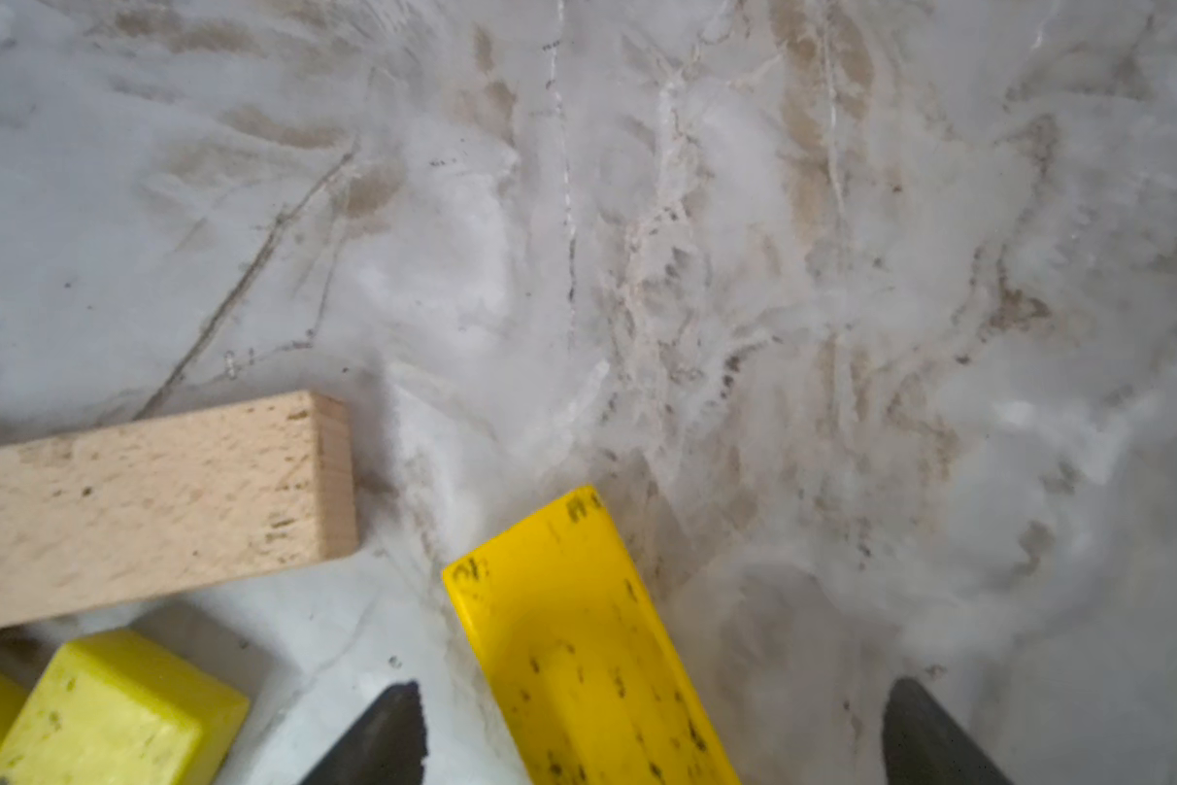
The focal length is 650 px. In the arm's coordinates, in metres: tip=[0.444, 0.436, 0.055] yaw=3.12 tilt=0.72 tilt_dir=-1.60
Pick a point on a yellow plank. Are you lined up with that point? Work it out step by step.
Yellow plank: pixel (572, 596)
Going straight down, the gripper lands at: (657, 697)
Gap right in the image ≈ -0.015 m
Gap up in the image ≈ 0.015 m
Image right, in the arm's axes = (cos(yaw), sin(yaw)) = (cos(3.12), sin(3.12)) = (-1.000, 0.022)
Image up, in the arm's axes = (-sin(yaw), cos(yaw)) = (-0.022, -1.000)
Move = gap right × image right + gap up × image up = -0.015 × (-1.000, 0.022) + 0.015 × (-0.022, -1.000) = (0.015, -0.015) m
New position = tip + move = (0.444, 0.436) + (0.015, -0.015) = (0.459, 0.421) m
Distance to move = √(0.015² + (-0.015)²) = 0.021 m
Lined up (within 0.02 m)? 0.021 ≥ 0.02, so no
